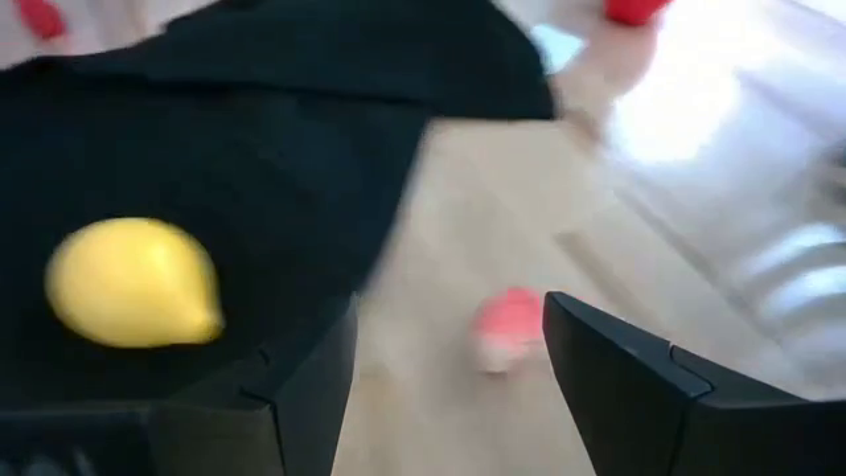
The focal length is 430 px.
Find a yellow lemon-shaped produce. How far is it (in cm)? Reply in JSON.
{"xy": [130, 284], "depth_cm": 13.7}
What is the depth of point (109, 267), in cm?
13.7
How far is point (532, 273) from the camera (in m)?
0.177
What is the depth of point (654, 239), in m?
0.185
